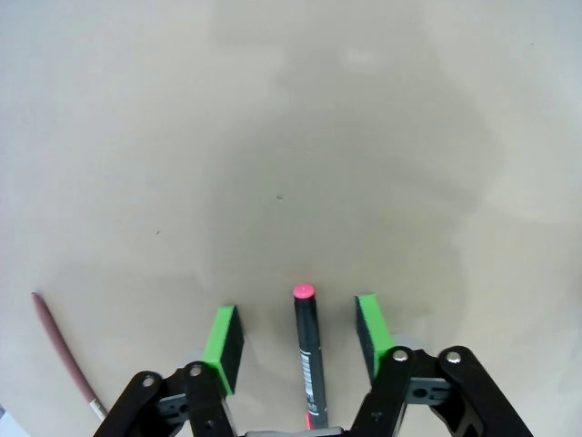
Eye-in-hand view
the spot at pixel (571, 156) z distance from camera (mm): 115
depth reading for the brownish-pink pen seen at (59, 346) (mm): 173
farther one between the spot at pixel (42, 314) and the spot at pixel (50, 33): spot at pixel (42, 314)
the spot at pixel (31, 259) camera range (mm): 150
